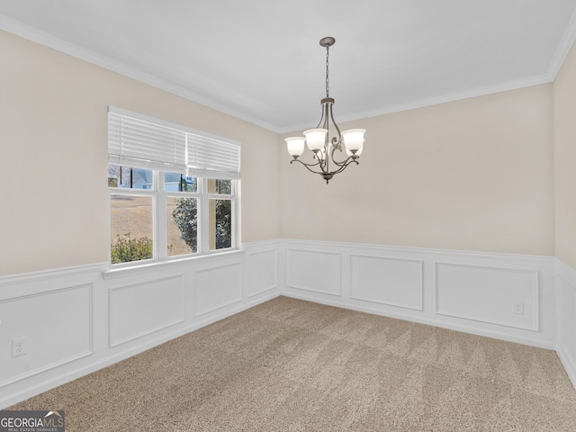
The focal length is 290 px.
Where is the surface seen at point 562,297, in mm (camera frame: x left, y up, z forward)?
(-2582, -767, 2729)

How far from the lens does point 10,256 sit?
2137mm

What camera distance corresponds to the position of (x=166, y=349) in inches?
116

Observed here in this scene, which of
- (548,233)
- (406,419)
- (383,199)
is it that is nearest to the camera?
(406,419)

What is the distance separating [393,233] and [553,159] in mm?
1776

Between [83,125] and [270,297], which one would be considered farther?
[270,297]

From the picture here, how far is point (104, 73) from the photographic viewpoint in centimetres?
266

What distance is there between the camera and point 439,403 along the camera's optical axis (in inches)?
83.6

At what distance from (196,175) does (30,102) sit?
62.2 inches

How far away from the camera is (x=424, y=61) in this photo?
2695mm

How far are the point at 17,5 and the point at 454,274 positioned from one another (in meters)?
4.59

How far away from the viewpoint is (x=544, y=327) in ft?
9.77

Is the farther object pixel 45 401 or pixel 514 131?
pixel 514 131

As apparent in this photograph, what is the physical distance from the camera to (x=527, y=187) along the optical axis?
10.0 ft

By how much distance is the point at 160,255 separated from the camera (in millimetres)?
3211

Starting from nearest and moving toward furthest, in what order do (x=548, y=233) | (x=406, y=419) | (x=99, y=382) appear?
(x=406, y=419)
(x=99, y=382)
(x=548, y=233)

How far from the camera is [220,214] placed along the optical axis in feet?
13.0

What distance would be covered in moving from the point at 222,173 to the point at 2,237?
7.35 ft

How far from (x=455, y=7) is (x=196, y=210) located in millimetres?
3128

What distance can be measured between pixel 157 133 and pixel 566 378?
4377 mm

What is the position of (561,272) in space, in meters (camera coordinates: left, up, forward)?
(-2.58, -0.53, 2.73)

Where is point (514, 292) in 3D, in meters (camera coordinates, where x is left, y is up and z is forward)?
(-2.44, -0.83, 3.12)

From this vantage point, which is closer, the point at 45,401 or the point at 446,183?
the point at 45,401
